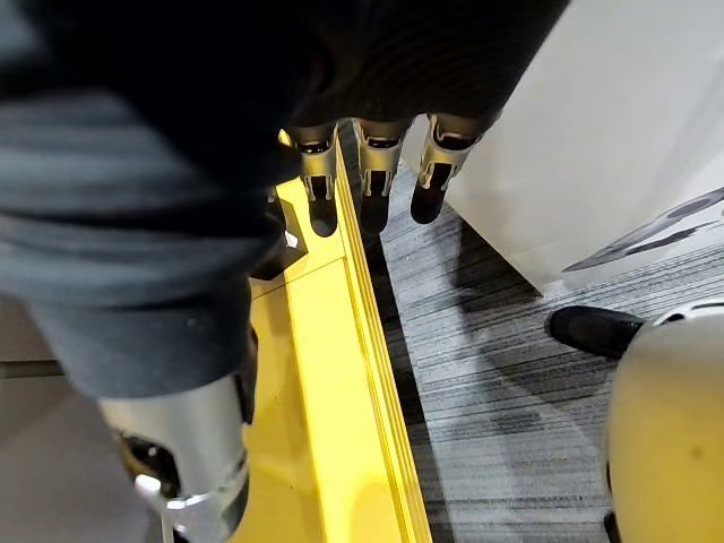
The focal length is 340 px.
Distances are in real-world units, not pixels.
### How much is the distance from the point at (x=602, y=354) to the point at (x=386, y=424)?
The distance separating the point at (x=602, y=354) and the point at (x=386, y=424) is roughly 328 millimeters.

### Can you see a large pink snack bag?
No.

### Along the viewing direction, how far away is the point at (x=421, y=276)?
The range from the camera to the point at (x=421, y=276) is 641 millimeters.

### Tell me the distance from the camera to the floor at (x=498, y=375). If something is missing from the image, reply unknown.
The depth of the floor at (x=498, y=375) is 550 millimeters.

